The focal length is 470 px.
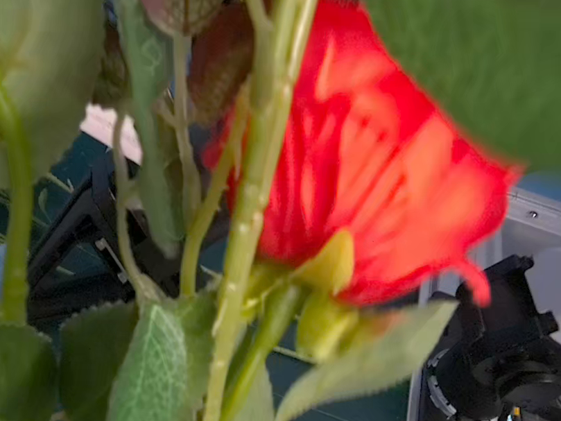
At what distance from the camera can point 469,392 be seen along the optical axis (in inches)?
16.71

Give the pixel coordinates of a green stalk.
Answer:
[243, 225]

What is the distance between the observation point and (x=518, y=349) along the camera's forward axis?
36.9cm

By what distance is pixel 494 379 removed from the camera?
391 millimetres

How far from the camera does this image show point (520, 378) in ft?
1.235

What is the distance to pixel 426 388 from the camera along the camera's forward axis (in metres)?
0.455
